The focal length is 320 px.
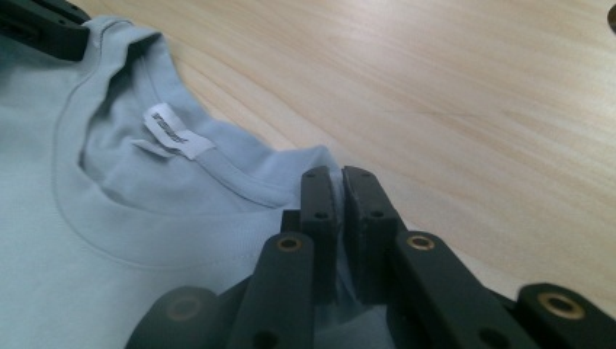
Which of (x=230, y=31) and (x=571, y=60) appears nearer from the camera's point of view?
(x=571, y=60)

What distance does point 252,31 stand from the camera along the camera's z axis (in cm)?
19.2

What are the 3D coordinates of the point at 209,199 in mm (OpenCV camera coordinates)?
(-36, 10, 116)

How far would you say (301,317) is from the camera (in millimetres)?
51

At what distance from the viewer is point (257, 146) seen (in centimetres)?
13.6

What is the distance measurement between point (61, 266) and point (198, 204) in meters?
0.047

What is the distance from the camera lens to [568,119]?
5.30 inches

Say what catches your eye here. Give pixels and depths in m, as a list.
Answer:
- collar (240, 173): 0.123 m

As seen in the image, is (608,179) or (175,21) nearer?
(608,179)

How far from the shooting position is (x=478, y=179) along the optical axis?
0.415 feet

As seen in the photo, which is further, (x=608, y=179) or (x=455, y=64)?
(x=455, y=64)

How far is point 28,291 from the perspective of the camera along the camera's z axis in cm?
10.0

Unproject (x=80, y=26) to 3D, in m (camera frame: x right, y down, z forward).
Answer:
(-0.127, -0.082, 0.175)

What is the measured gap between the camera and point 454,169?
0.130 meters

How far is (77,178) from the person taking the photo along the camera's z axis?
13.2 centimetres

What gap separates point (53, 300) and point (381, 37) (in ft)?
0.600

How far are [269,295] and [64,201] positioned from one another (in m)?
0.114

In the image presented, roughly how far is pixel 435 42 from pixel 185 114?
0.448ft
